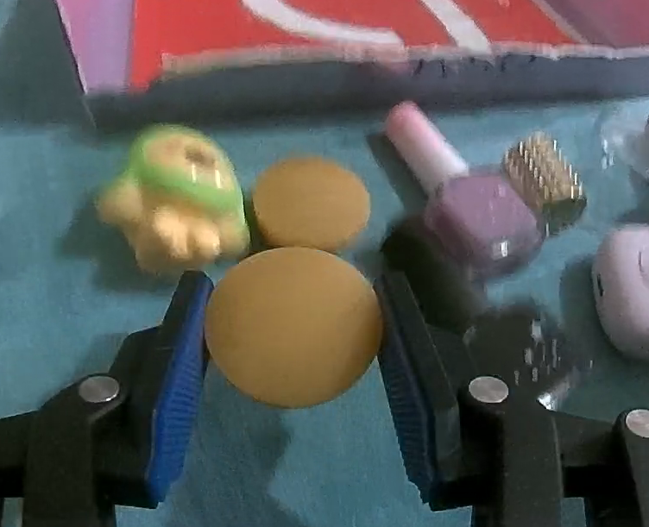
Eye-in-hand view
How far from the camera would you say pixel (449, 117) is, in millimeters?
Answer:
~226 millimeters
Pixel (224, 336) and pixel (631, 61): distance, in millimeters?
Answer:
~237 millimeters
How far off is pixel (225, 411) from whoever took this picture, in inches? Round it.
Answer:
~6 inches
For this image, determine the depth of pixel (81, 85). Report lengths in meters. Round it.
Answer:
~0.17 meters
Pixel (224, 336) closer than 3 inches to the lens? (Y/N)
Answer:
N
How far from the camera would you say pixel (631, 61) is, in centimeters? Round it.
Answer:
~22 centimeters
